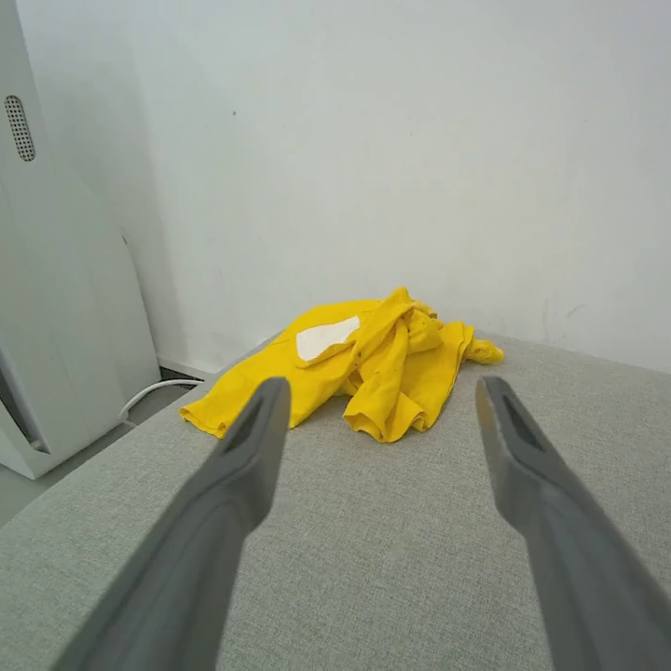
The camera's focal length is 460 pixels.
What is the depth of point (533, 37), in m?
0.525
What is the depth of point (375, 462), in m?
0.323
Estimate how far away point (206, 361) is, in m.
1.031
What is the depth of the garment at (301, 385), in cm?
40.8
